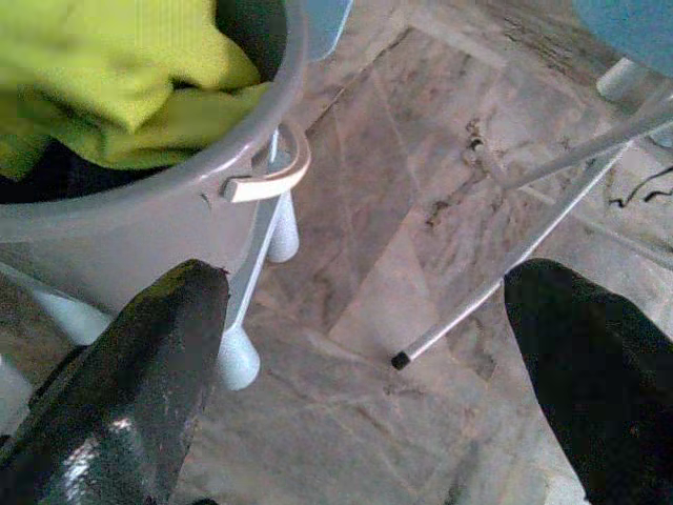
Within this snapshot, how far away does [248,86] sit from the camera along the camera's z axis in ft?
0.986

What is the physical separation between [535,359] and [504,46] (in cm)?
140.2

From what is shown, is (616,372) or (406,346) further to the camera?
(406,346)

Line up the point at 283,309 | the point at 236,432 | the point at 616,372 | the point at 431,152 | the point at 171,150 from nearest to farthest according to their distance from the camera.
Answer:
1. the point at 616,372
2. the point at 171,150
3. the point at 236,432
4. the point at 283,309
5. the point at 431,152

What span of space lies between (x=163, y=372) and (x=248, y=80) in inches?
10.96

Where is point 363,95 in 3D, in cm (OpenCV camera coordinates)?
(5.8, -39.2, 108.0)

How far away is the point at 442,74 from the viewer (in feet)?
3.813

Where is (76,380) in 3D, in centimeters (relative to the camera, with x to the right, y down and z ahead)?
(-3.9, 1.9, 6.1)

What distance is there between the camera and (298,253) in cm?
86.9

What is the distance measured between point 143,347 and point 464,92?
1.224 meters

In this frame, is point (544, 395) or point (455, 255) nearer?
point (544, 395)

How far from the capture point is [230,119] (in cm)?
27.5

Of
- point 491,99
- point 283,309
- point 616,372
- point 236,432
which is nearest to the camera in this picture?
point 616,372

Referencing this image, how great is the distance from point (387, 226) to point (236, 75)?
66.8 centimetres

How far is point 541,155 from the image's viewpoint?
43.20 inches

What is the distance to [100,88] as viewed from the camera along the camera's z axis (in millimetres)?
212

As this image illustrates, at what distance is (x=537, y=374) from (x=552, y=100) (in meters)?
1.319

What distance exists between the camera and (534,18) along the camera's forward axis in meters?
1.349

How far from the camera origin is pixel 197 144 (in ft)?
0.838

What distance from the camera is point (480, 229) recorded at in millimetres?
967

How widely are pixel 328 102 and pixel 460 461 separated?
33.05 inches

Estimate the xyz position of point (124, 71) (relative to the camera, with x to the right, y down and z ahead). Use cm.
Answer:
(-11.3, -9.2, 21.8)

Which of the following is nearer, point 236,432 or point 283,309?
point 236,432
